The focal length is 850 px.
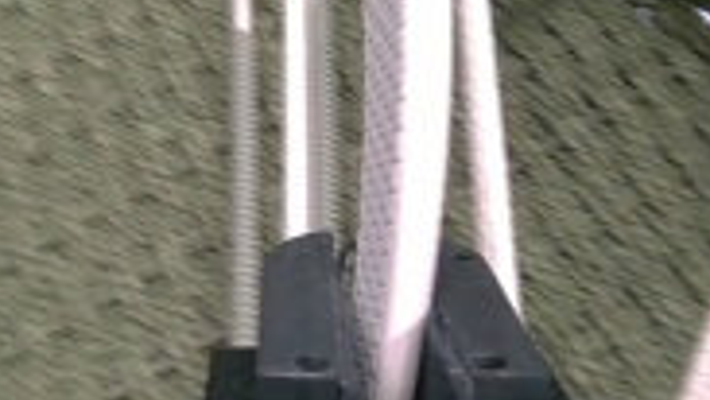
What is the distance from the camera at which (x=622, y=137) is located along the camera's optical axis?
8.87 inches

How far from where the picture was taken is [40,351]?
19.9 centimetres

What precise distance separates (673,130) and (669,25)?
31mm

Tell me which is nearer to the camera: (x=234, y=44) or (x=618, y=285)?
(x=618, y=285)

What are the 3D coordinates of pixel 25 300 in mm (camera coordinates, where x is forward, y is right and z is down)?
(205, -83, 25)

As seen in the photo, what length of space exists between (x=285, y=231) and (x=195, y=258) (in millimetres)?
24

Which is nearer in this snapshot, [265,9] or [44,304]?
[44,304]

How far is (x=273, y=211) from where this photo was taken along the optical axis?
217mm

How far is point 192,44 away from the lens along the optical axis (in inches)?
9.46

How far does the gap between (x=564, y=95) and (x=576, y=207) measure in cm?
3.3

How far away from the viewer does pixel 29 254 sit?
211 millimetres

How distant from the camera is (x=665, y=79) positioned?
0.23m

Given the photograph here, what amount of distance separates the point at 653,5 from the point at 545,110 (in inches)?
1.73

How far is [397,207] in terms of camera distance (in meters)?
0.09

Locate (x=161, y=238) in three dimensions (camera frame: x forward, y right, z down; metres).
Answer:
(0.213, -0.050, 0.010)

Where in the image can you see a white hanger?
[409, 141]

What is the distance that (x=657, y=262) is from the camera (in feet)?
0.69

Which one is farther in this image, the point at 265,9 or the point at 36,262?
the point at 265,9
